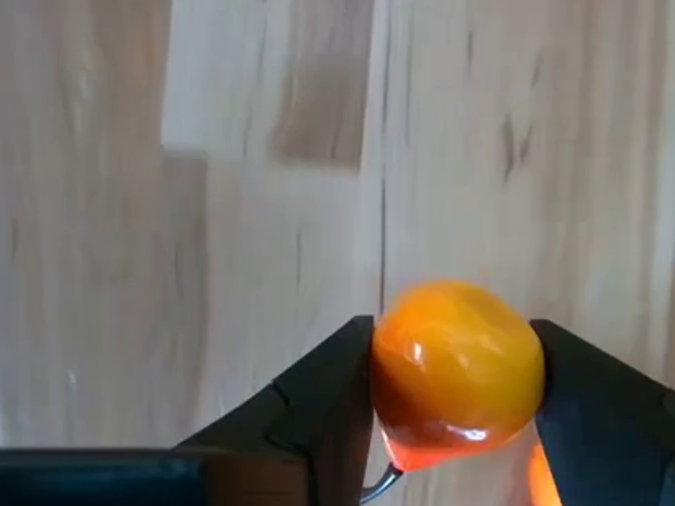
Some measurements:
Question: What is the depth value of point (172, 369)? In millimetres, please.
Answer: 117 millimetres

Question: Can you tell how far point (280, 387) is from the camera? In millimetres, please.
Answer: 76 millimetres

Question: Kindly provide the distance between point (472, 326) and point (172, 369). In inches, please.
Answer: 2.6 inches

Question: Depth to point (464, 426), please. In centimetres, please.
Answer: 8.4 centimetres

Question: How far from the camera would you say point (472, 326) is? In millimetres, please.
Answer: 85 millimetres

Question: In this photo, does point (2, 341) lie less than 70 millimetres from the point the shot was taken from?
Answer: no

